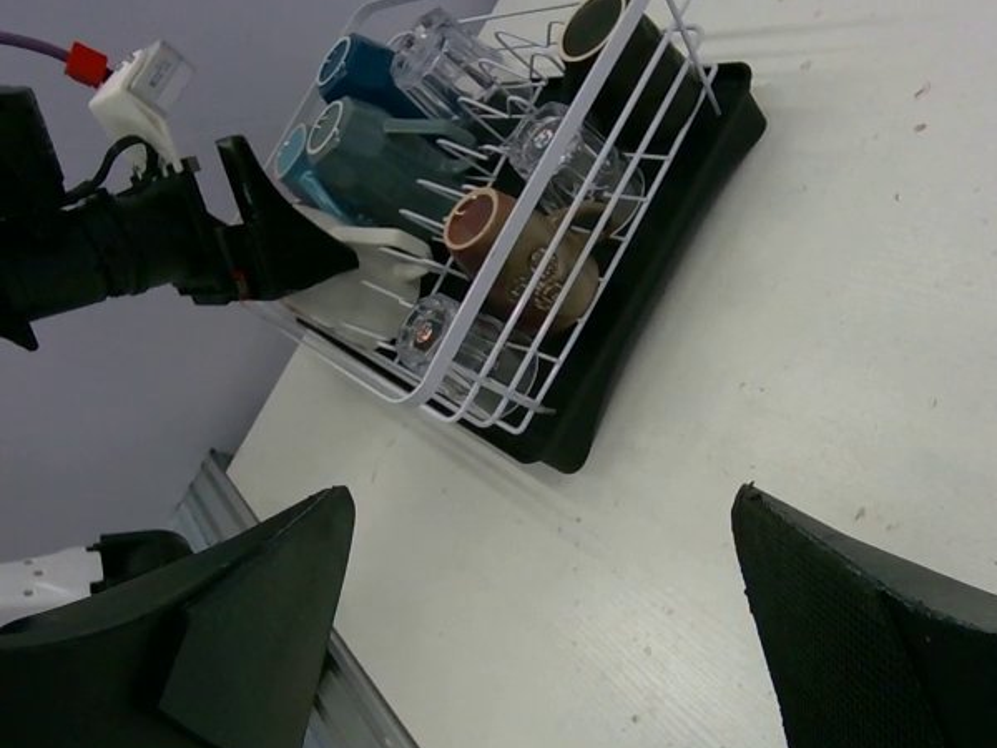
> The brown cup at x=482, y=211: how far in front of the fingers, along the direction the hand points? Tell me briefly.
Roughly 0.231 m ahead of the tips.
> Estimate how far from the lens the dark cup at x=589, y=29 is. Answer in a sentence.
The dark cup at x=589, y=29 sits about 0.376 m away.
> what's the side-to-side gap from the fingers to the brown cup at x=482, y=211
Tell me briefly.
Probably 0.033 m left.
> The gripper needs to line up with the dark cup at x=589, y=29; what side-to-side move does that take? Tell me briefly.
0.026 m right, roughly.
